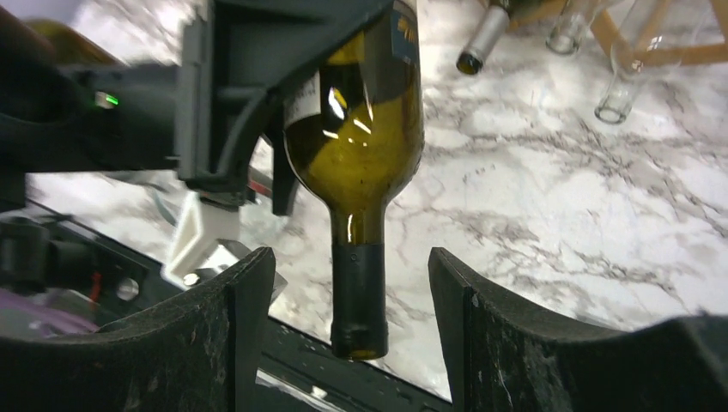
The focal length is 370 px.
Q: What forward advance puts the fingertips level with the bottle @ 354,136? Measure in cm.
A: 5.5 centimetres forward.
